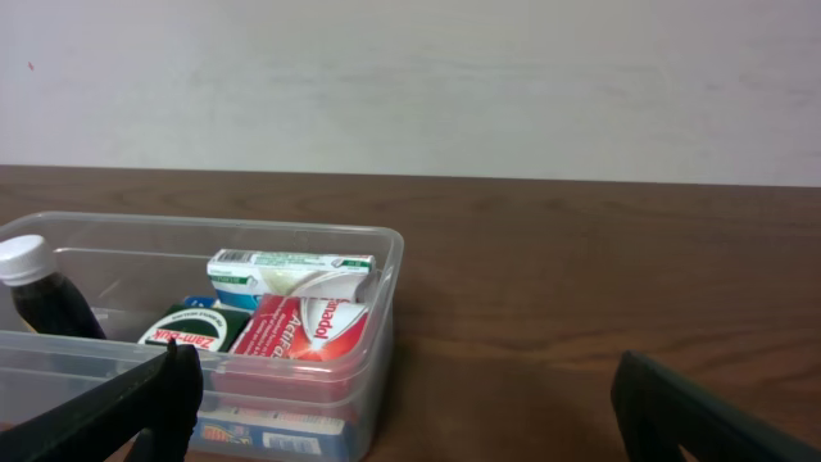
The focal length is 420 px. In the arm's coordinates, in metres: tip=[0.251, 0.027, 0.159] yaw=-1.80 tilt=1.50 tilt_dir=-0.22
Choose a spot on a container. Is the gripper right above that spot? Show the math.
Container: pixel (132, 257)
Where the gripper would land: below the picture
Gap right in the picture ≈ -0.236 m
Gap up in the picture ≈ 0.219 m
Picture right, in the arm's axes = (cos(yaw), sin(yaw)) = (cos(-1.80), sin(-1.80)) = (-0.227, -0.974)
Picture up, in the arm's axes = (-sin(yaw), cos(yaw)) = (0.974, -0.227)
Move = gap right · picture right + gap up · picture up = -0.236 · (-0.227, -0.974) + 0.219 · (0.974, -0.227) = (0.267, 0.180) m
Goal = tip + move = (0.251, 0.027) + (0.267, 0.180) = (0.518, 0.207) m
Distance to move = √(0.267² + 0.180²) = 0.322 m
Lined up (within 0.02 m)? 0.322 ≥ 0.02, so no
